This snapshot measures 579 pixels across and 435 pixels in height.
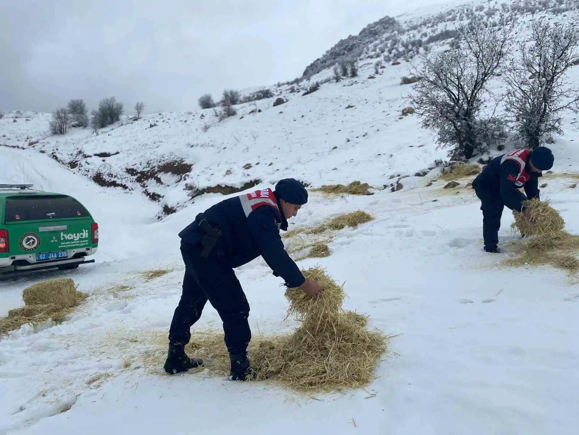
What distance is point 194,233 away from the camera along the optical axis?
3172 millimetres

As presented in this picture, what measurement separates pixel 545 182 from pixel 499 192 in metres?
5.07

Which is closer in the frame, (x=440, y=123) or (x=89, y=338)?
(x=89, y=338)

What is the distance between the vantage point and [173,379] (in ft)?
10.9

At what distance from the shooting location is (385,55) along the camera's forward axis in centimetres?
3828

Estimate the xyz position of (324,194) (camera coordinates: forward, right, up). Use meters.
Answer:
(13.03, 1.20, 0.80)

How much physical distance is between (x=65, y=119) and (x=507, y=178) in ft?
151

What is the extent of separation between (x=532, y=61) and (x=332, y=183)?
7626mm

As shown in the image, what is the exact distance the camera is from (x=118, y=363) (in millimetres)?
3830

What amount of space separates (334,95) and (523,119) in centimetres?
1882

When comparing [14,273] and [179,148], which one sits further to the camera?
[179,148]

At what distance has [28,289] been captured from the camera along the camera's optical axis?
6.13 meters

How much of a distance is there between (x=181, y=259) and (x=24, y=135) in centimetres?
4287

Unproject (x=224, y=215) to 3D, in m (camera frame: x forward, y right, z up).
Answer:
(3.19, -0.55, 0.02)

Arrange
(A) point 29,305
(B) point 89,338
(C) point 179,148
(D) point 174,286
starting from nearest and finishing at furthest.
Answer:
(B) point 89,338
(A) point 29,305
(D) point 174,286
(C) point 179,148

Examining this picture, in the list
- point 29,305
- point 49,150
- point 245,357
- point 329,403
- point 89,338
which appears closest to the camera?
point 329,403

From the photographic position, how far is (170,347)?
11.4 feet

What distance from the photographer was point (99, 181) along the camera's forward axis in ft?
84.8

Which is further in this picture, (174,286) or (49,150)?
(49,150)

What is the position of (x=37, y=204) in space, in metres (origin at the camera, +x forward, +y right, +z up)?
(7.82, -5.19, 0.26)

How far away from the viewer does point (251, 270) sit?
24.4 ft

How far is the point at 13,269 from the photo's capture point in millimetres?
7305

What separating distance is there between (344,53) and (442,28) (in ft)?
41.0
